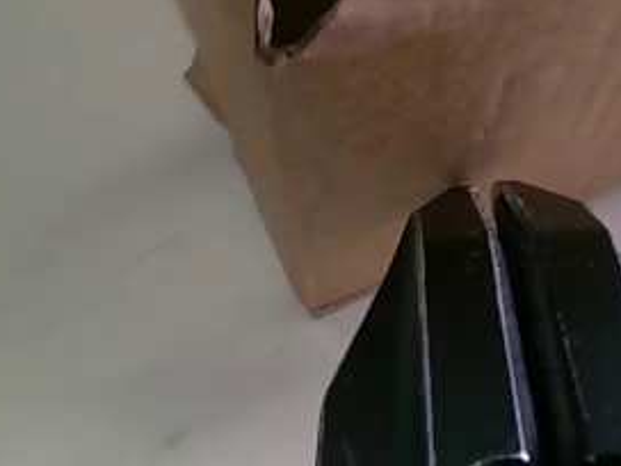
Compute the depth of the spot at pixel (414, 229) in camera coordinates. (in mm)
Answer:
85mm.
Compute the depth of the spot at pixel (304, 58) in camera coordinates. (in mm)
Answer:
67mm.
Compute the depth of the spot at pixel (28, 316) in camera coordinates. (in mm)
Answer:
121mm.
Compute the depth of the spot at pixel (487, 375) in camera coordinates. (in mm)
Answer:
65mm.
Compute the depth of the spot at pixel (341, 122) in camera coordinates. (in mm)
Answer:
76mm.
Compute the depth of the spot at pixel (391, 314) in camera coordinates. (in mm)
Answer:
74mm.
